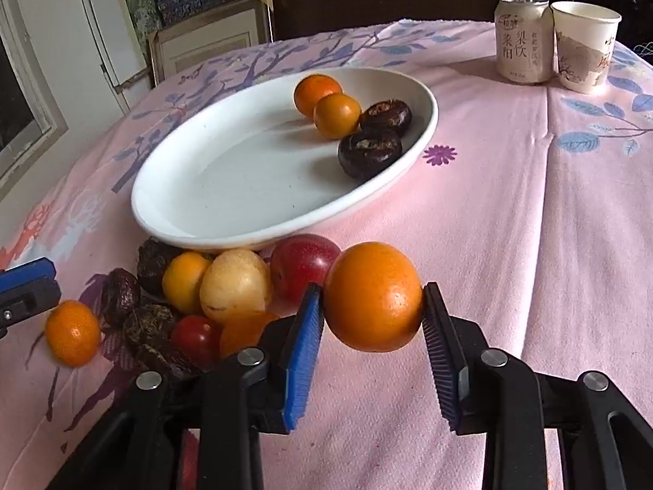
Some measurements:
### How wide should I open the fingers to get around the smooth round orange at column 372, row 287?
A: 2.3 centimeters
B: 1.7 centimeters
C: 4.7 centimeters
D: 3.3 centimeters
D

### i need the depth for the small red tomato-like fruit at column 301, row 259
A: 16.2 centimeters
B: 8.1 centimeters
A

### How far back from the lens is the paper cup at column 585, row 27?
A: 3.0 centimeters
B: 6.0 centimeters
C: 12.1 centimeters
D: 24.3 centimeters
D

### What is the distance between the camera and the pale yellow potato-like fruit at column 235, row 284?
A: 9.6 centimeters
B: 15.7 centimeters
B

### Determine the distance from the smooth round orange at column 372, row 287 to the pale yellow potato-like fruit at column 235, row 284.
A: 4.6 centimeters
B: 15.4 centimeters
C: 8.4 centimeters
C

